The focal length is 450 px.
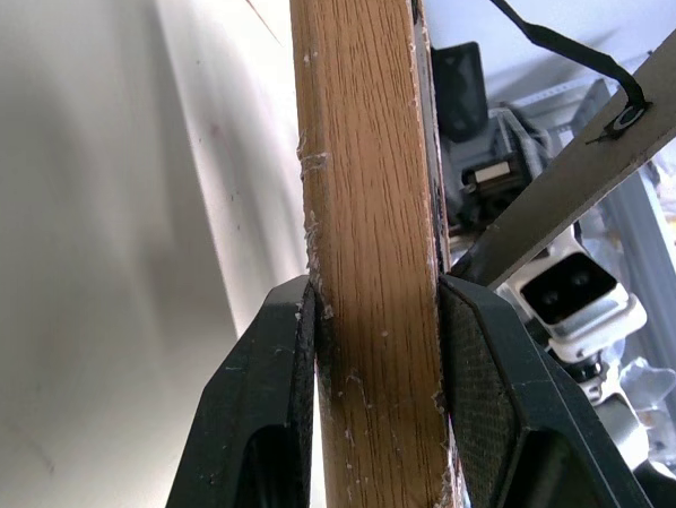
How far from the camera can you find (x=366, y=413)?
8.5 cm

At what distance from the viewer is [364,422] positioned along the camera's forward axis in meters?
0.085

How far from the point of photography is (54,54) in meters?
0.145

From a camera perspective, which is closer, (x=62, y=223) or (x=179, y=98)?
(x=62, y=223)

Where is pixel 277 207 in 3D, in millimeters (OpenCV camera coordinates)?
(-40, -31, 298)

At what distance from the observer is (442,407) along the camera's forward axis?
0.084 metres

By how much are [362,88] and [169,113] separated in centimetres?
13.7

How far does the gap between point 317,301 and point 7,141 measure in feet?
0.331

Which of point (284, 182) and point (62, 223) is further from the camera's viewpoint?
point (284, 182)

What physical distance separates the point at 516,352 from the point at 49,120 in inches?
5.77

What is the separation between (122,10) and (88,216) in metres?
0.104

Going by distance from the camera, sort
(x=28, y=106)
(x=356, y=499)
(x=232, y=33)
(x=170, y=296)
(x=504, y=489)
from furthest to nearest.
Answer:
(x=232, y=33) > (x=170, y=296) > (x=28, y=106) > (x=356, y=499) > (x=504, y=489)

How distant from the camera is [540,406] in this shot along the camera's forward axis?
0.059 meters

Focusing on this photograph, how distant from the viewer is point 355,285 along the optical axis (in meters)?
0.088

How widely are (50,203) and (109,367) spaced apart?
0.051 meters

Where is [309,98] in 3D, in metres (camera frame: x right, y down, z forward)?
(-0.006, -0.033, 0.095)

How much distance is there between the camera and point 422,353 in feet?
0.277

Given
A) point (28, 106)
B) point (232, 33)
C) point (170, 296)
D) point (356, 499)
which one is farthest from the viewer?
point (232, 33)

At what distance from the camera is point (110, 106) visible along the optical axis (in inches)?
6.47

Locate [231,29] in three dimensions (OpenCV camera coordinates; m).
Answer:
(-0.072, -0.152, 0.301)

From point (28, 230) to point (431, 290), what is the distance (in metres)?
0.108

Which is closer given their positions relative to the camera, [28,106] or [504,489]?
[504,489]

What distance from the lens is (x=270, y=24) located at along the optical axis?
39.3 centimetres
